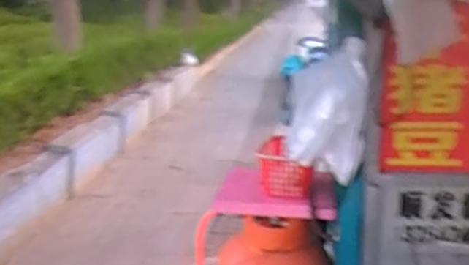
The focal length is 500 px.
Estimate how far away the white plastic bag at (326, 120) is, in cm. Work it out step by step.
Edges: (353, 37), (343, 185)
Physical size ~ 32.5 cm
Size in the image = sqrt((353 - 343)**2 + (185 - 37)**2) = 148 px
Depth = focal length * physical size / size in the image = 500 * 32.5 / 148 = 109.8 cm
